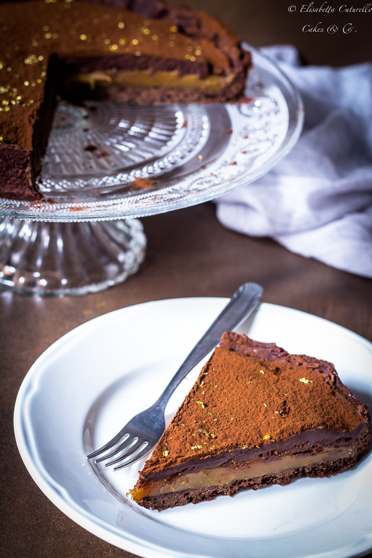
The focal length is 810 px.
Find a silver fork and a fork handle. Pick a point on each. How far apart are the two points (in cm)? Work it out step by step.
Silver fork: at (154, 415), depth ≈ 43.0 cm
Fork handle: at (216, 332), depth ≈ 46.8 cm
Difference across the image ≈ 5.4 cm
Depth difference = 46.8 - 43.0 = 3.8 cm
Total distance = √(difference across the image² + depth difference²) = √(5.4² + 3.8²) = 6.6 cm
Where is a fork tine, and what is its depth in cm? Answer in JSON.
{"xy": [108, 443], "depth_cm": 41.0}
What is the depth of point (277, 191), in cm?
59.4
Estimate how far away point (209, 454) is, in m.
0.399
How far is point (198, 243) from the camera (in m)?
0.595
